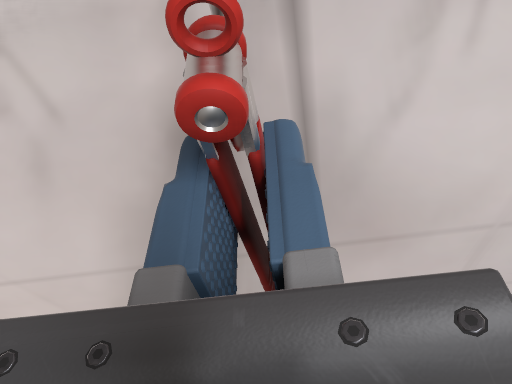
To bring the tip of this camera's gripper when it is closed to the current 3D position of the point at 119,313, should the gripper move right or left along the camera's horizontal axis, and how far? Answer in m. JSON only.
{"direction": "left", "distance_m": 0.023}

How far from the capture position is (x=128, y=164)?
0.23 metres

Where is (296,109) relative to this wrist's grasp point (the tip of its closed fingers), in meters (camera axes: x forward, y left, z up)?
(0.070, -0.024, 0.036)

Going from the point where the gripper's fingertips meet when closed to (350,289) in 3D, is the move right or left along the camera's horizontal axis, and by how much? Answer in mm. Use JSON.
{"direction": "right", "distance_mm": 19}

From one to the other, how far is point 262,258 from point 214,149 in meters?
0.07

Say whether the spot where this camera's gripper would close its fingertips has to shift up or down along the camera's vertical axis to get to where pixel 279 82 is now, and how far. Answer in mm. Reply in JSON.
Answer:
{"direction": "up", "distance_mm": 46}

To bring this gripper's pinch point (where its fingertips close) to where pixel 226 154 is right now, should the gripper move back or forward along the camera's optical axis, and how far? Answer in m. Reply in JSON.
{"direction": "back", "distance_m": 0.022}

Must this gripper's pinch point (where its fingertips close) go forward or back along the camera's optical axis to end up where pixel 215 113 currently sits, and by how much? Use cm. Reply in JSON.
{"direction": "back", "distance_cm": 5.2}

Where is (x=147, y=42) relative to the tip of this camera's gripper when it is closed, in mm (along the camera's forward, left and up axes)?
(34, 45, 57)

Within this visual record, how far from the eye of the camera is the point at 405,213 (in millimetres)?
296

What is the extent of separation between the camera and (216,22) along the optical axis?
0.293 ft

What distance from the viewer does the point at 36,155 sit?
22.1 centimetres

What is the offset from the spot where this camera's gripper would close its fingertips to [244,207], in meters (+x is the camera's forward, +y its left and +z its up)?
(-0.005, 0.002, -0.013)

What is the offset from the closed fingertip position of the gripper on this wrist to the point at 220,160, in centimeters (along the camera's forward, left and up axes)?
(-2.9, 0.7, 0.1)

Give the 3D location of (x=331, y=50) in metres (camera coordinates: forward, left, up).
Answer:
(0.172, -0.034, 0.065)

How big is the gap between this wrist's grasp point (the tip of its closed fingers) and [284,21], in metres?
0.07

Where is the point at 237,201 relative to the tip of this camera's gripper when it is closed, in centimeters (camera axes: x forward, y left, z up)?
(-1.4, 0.3, -1.1)

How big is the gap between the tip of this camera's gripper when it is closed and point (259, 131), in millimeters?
30
